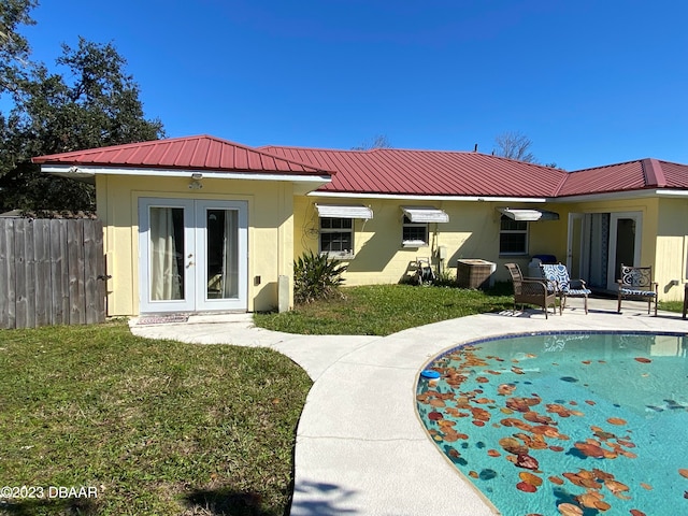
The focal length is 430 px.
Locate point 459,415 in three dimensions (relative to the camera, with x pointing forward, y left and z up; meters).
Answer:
(5.53, -1.50, -2.04)

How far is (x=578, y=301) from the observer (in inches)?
545

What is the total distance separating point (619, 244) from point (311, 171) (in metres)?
12.1

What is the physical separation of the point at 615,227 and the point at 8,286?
694 inches

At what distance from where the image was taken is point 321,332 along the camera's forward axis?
29.2 feet

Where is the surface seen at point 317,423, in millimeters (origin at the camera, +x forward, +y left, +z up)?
(4766, 294, -1844)

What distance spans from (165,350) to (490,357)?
587cm

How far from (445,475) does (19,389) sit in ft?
17.7

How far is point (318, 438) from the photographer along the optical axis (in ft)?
14.5

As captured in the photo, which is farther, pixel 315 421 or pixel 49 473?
pixel 315 421

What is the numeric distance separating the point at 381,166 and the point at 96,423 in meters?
15.9

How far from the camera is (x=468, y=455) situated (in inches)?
180

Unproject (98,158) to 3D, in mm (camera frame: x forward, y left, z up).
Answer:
(9125, 5255, 2127)

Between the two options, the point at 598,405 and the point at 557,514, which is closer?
the point at 557,514

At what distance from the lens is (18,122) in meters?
18.7

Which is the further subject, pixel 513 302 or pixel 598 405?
pixel 513 302

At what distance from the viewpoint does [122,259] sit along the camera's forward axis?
9797mm

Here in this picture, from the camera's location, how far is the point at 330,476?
3725mm

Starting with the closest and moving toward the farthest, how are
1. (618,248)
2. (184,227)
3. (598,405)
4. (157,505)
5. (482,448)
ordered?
(157,505) < (482,448) < (598,405) < (184,227) < (618,248)

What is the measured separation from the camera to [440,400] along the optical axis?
5.99 m

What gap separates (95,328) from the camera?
348 inches

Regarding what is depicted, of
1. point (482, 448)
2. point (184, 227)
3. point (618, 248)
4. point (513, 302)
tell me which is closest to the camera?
point (482, 448)

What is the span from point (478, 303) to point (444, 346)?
5013 millimetres
